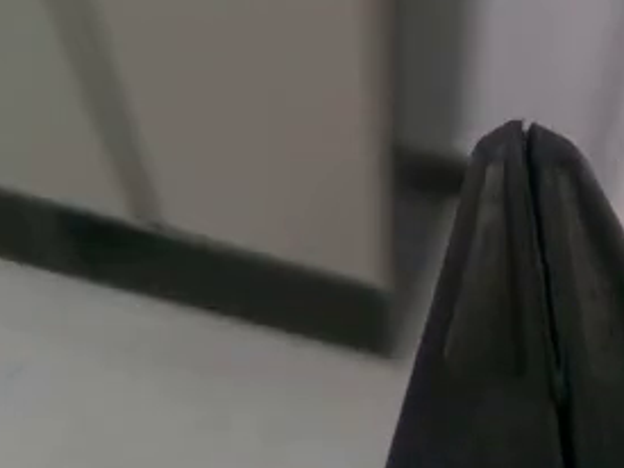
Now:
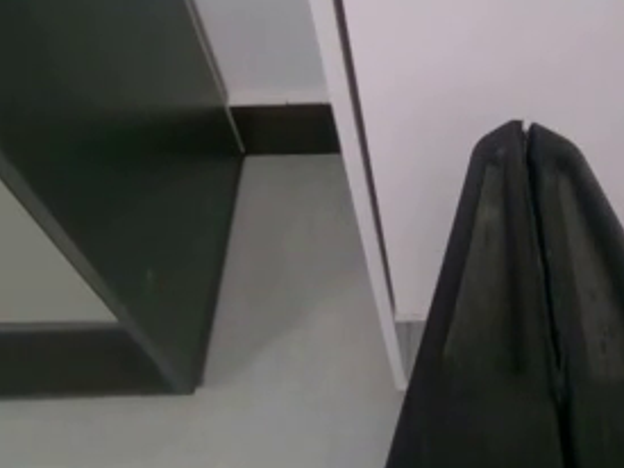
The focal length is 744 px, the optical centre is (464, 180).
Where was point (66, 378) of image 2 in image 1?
[306, 324]
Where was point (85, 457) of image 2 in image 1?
[306, 386]
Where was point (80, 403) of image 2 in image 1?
[309, 346]
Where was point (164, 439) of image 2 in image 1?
[366, 390]
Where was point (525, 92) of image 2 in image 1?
out of view
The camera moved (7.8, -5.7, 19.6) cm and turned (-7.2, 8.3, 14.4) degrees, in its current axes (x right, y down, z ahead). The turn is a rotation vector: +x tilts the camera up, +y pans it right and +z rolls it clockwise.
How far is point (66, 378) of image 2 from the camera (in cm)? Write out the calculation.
Same point in image 1: (306, 324)
Lens distortion: small
With the camera's turn undone = (306, 324) rotated by (7.2, -8.3, -14.4) degrees = (225, 282)
Disparity in x = 225 - 66 = 159 px
Pixels from centre = 225 - 464 = -239 px
Depth = (focal length * move right - pixels from centre * move ahead) / disparity = (744 * 7.8 - (-239) * 19.6) / 159 = (5803.2 - (-4684.4)) / 159 = 10487.6 / 159 = 66.0 cm
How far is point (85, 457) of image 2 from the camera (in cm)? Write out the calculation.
Same point in image 1: (306, 386)
Lens distortion: small
With the camera's turn undone = (306, 386) rotated by (7.2, -8.3, -14.4) degrees = (243, 341)
Disparity in x = 243 - 85 = 158 px
Pixels from centre = 243 - 464 = -221 px
Depth = (focal length * move right - pixels from centre * move ahead) / disparity = (744 * 7.8 - (-221) * 19.6) / 158 = (5803.2 - (-4331.6)) / 158 = 10134.8 / 158 = 64.1 cm
